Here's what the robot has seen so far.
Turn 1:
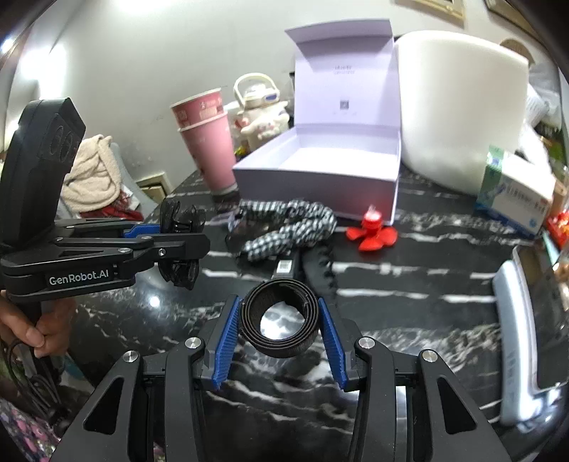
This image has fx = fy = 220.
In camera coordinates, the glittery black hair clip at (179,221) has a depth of 15.2 cm.
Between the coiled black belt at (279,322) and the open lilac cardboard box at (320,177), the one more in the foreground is the coiled black belt.
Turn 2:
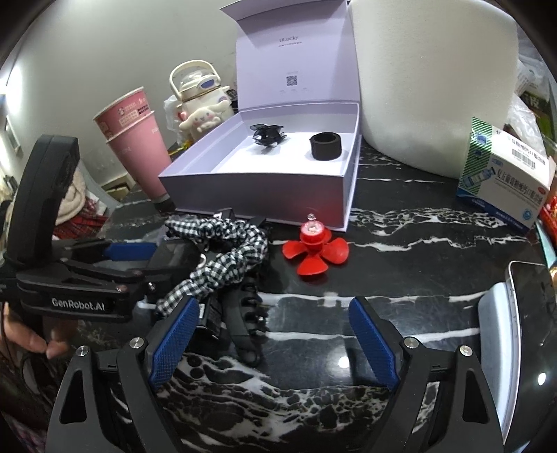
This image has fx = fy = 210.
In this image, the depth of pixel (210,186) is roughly 21.2 cm.
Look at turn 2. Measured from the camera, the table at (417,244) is 15.9 cm away.
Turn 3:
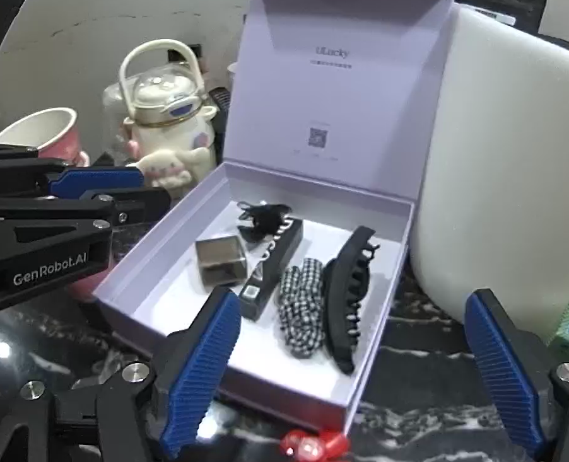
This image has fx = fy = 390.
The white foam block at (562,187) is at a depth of 20.0 cm.
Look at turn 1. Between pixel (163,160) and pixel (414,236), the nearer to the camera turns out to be pixel (414,236).
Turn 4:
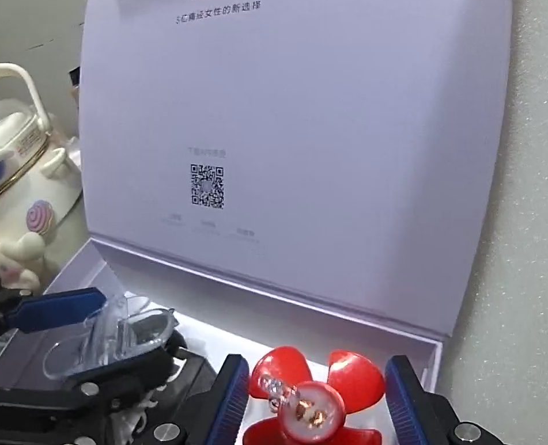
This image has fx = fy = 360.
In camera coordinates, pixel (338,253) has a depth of 13.4 cm.
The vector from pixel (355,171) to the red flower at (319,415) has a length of 8.1 cm.
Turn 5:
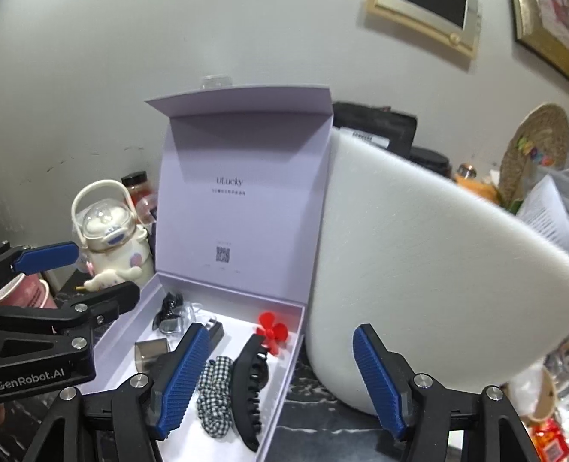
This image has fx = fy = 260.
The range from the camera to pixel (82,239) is 28.4 cm.
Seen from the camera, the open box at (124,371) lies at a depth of 26.2 cm.
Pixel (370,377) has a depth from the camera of 8.5 cm.
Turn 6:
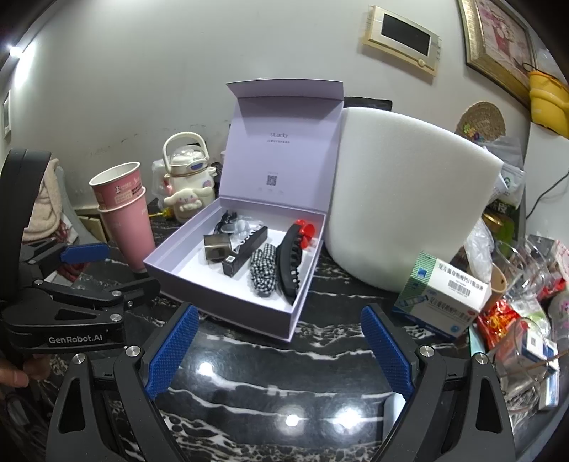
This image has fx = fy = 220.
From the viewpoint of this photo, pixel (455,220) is 20.0 cm away.
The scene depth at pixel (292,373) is 21.2 cm.
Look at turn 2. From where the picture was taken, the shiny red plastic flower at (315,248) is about 16.5 cm away.
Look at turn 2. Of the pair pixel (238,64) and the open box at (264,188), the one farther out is pixel (238,64).
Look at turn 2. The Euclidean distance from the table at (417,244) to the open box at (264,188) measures 14.6 cm.
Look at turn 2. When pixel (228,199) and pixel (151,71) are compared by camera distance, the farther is pixel (151,71).
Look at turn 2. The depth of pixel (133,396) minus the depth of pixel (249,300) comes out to -10.8 cm.
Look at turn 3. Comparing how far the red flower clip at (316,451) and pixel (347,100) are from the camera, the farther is pixel (347,100).
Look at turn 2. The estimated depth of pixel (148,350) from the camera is 6.4 cm.
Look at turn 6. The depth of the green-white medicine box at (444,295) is 21.1 cm.
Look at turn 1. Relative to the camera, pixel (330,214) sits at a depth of 21.0 cm.
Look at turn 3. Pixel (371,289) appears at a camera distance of 36.0 cm.
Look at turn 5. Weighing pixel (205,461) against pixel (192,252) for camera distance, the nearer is pixel (205,461).
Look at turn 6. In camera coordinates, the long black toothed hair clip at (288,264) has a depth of 30.5 cm.
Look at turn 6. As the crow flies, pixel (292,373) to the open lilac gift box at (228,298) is 11.3 cm.
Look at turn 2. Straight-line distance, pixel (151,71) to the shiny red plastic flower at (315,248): 76.4 cm.
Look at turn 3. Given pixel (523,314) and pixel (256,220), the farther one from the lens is pixel (256,220).
